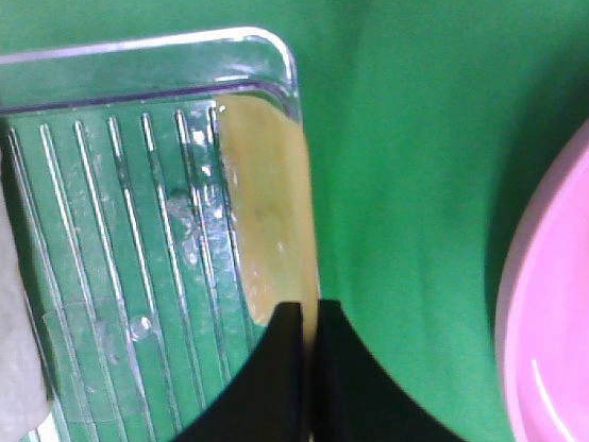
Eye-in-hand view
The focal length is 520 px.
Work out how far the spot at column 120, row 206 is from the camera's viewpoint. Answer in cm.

Approximately 17.9 cm.

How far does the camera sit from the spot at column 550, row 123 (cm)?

Estimated at 16.9 cm.

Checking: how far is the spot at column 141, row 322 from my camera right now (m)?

Maybe 0.193 m.

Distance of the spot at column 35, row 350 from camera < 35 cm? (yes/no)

yes

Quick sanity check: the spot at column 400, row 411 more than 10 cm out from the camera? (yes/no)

no

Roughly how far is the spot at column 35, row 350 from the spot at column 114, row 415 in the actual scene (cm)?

About 4.1 cm.

